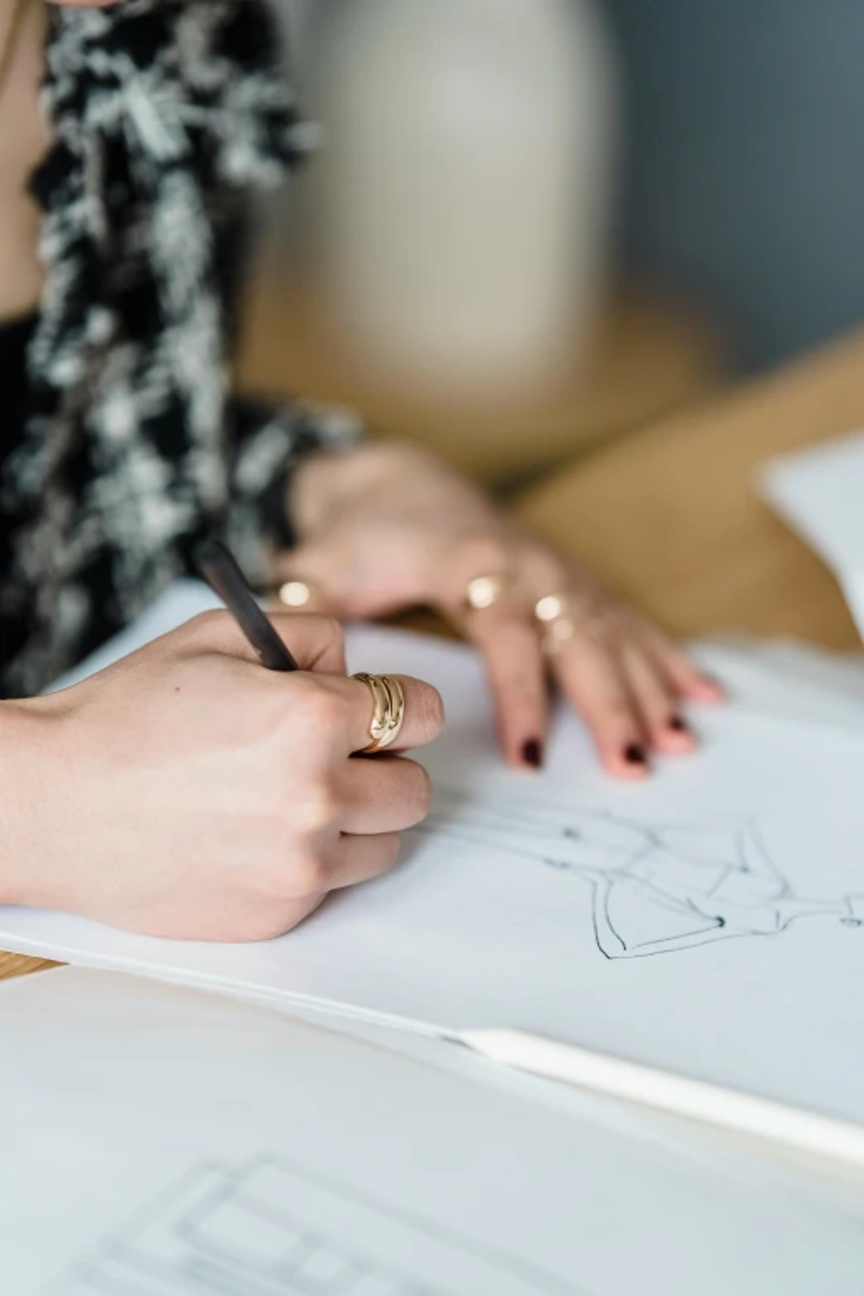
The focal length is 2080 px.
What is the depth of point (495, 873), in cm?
66.5
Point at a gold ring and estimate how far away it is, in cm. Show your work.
Location: (384, 710)
Opposite edges: (383, 676), (383, 750)
Apparent size = 750 - 676 = 74 px
True size ≈ 2.3 cm
Depth = focal length * true size / apparent size = 2080 * 2.3 / 74 = 64.6 cm
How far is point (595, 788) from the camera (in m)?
0.720
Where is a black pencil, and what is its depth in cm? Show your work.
Location: (242, 604)
Opposite edges: (202, 543), (285, 669)
Apparent size = sqrt((285 - 202)^2 + (669 - 543)^2) = 151 px
True size ≈ 4.6 cm
Depth = focal length * true size / apparent size = 2080 * 4.6 / 151 = 63.4 cm
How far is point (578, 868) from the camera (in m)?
0.670
